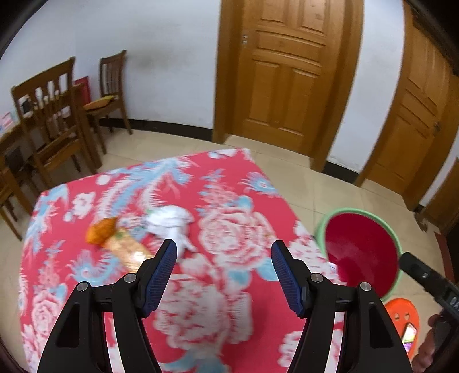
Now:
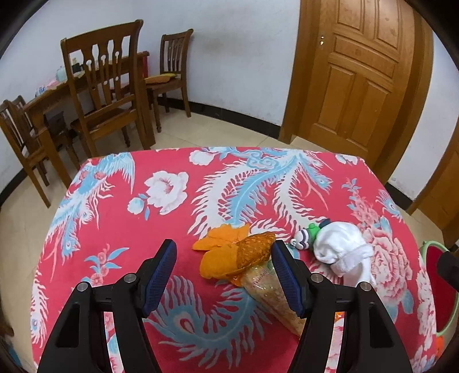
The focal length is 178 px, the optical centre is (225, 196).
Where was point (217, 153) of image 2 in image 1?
[114, 174]
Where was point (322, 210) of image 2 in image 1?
[173, 200]
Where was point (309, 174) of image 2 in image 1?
[173, 174]
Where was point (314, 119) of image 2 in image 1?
[245, 116]
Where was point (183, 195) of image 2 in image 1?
[90, 206]
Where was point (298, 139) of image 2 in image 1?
[233, 137]
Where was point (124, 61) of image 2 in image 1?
[64, 96]
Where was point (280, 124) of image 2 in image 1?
[212, 126]
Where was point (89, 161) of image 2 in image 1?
[43, 193]
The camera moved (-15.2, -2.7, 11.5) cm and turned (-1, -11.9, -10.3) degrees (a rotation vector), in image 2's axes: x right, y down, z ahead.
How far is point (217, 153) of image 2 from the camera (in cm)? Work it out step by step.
Same point in image 1: (114, 174)
Lens distortion: too large to triangulate
Depth by eye ≈ 27.0 cm
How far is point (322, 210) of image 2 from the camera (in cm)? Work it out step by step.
Same point in image 1: (173, 200)
Lens distortion: too large to triangulate
Depth by eye ≈ 20.2 cm
